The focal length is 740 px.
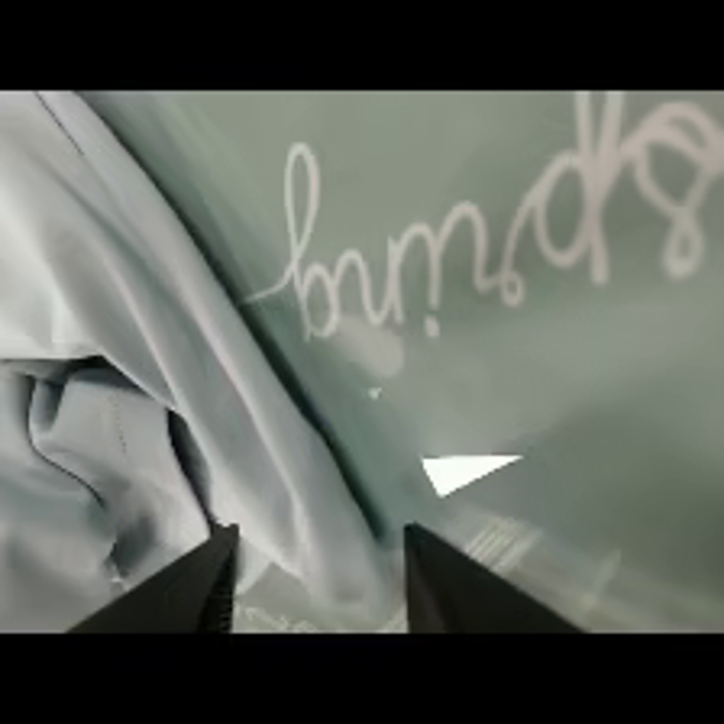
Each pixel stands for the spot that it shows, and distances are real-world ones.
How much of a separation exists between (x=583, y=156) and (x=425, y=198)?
0.100ft

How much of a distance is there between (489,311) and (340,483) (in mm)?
84

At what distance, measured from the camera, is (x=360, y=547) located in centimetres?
20.5

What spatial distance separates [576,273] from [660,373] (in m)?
0.02

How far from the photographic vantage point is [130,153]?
0.19m

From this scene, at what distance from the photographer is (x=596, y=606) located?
0.15 meters

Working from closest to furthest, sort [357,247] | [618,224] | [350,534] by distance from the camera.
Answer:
[618,224] → [357,247] → [350,534]

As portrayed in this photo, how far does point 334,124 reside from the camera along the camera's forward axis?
0.14 meters

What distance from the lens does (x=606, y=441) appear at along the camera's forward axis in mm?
128

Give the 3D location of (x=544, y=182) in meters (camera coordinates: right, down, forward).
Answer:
(0.034, -0.033, 0.110)

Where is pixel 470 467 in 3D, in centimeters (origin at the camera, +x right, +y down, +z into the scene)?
(3.3, 1.4, 15.9)

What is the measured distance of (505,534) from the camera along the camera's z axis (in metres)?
0.16

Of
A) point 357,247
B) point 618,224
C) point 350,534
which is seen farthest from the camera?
point 350,534

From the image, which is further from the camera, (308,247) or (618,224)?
(308,247)

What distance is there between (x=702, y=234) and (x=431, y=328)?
55mm

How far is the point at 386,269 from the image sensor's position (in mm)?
145

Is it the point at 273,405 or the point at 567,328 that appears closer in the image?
the point at 567,328

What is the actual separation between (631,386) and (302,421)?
9.5cm

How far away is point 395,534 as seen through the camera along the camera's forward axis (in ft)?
0.65

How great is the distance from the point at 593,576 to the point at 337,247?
0.09 meters

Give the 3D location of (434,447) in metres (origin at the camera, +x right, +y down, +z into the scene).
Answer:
(0.027, 0.010, 0.165)

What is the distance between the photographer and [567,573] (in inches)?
6.11

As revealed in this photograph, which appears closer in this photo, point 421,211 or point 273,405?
point 421,211
